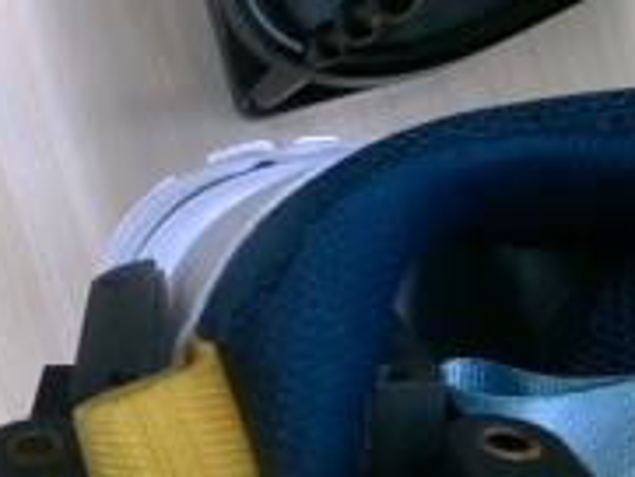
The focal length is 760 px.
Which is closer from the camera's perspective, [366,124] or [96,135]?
[96,135]

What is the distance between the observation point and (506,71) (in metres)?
0.45

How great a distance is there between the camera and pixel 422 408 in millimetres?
80

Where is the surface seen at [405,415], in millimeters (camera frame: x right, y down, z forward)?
(8, 18, 79)

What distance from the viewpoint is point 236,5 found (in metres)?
0.31

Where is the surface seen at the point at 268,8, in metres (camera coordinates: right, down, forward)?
(-0.021, -0.090, 0.307)

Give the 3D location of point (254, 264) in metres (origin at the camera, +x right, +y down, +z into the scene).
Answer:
(-0.007, 0.003, 0.087)

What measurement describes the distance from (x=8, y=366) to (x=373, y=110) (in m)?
0.24

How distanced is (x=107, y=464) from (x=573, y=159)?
0.06m

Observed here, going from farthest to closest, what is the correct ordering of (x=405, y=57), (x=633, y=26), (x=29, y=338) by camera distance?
(x=633, y=26)
(x=29, y=338)
(x=405, y=57)

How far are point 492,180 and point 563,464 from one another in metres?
0.03

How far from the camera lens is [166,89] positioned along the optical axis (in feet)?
1.29

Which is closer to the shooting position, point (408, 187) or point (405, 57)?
point (408, 187)

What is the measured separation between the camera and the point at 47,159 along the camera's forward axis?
0.38m

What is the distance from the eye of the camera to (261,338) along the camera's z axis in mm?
79

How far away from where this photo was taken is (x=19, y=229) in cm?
37.1

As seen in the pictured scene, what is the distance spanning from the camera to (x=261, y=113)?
1.307ft

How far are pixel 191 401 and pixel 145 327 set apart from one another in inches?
0.78

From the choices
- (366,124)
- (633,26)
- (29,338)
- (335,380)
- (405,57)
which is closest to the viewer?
(335,380)

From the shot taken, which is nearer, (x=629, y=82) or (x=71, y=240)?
(x=71, y=240)

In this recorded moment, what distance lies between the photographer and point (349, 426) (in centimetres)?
7.8

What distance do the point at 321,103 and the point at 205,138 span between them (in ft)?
0.21
